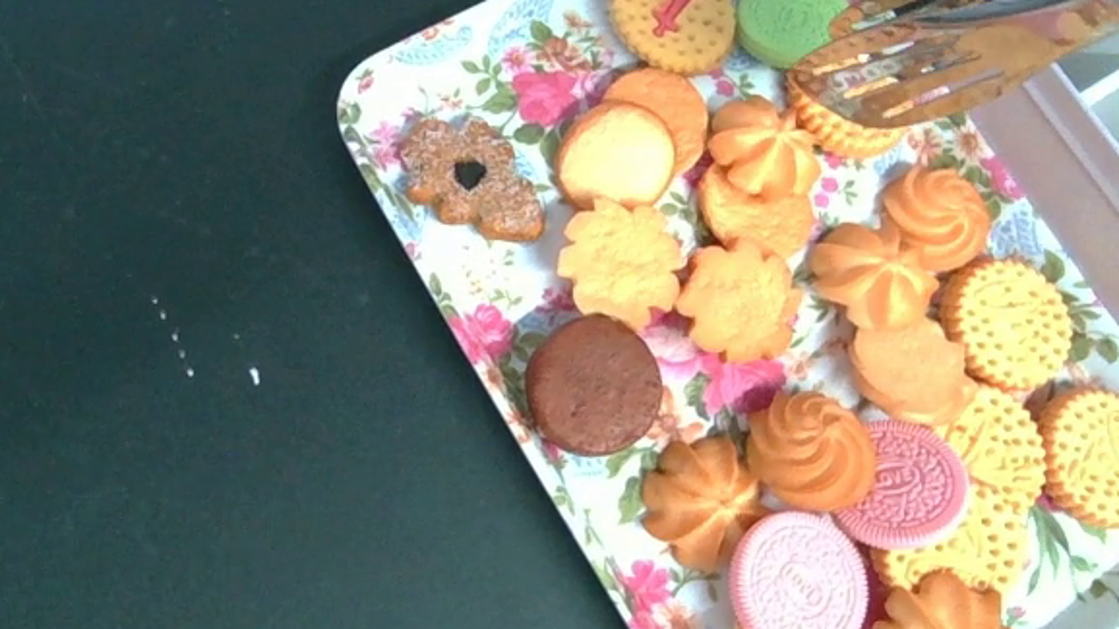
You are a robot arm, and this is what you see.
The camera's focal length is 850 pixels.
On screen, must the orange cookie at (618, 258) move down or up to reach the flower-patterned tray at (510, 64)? Up.
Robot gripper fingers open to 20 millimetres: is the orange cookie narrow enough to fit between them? No.
